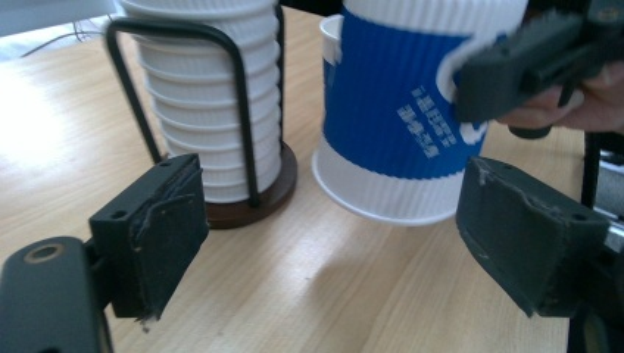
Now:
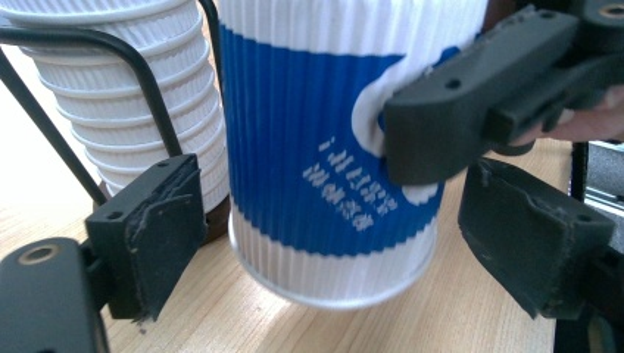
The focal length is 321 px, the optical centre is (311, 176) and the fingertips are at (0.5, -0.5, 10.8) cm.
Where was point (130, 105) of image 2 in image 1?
[217, 90]
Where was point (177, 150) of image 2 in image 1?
[247, 133]
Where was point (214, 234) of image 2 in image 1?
[262, 213]
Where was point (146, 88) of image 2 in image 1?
[237, 76]
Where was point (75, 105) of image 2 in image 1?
[170, 87]
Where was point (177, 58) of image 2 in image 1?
[259, 53]
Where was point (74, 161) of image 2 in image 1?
[147, 134]
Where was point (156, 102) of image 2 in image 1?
[243, 88]
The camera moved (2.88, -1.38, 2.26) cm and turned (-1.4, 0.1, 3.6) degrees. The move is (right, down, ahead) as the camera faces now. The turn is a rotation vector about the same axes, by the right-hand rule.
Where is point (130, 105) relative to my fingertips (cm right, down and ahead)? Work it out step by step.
In image 1: (217, 90)
Lens distortion: small
Without the rotation = (217, 90) rotated by (1.4, -0.1, -3.6) degrees = (210, 88)
Shift in x = 210 - 130 = 80 px
Pixels from centre = 210 - 311 = -101 px
Depth = (focal length * move right - pixels from centre * move ahead) / shift = (321 * 2.88 - (-101) * 2.26) / 80 = (924.48 - (-228.26)) / 80 = 1152.74 / 80 = 14.4 cm
Right of the camera = (x - centre x) * depth / focal length = (130 - 311) * 14.4 / 321 = -8.1 cm
Down from the camera = (y - centre y) * depth / focal length = (105 - 176) * 14.4 / 321 = -3.2 cm
From the fingertips = (right, down, depth) - fingertips = (-8.1, -3.2, 14.4) - (0.5, -0.5, 10.8) = (-8.6, -2.7, 3.6) cm
Between the fingers? no
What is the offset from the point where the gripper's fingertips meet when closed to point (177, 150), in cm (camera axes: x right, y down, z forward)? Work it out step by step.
In image 1: (247, 133)
Lens distortion: small
Without the rotation = (247, 133) rotated by (1.4, -0.1, -3.6) degrees = (243, 129)
Shift in x = 243 - 177 = 66 px
Pixels from centre = 243 - 311 = -68 px
Depth = (focal length * move right - pixels from centre * move ahead) / shift = (321 * 2.88 - (-68) * 2.26) / 66 = (924.48 - (-153.68)) / 66 = 1078.16 / 66 = 16.3 cm
Right of the camera = (x - centre x) * depth / focal length = (177 - 311) * 16.3 / 321 = -6.8 cm
Down from the camera = (y - centre y) * depth / focal length = (150 - 176) * 16.3 / 321 = -1.3 cm
From the fingertips = (right, down, depth) - fingertips = (-6.8, -1.3, 16.3) - (0.5, -0.5, 10.8) = (-7.3, -0.8, 5.5) cm
Between the fingers? no
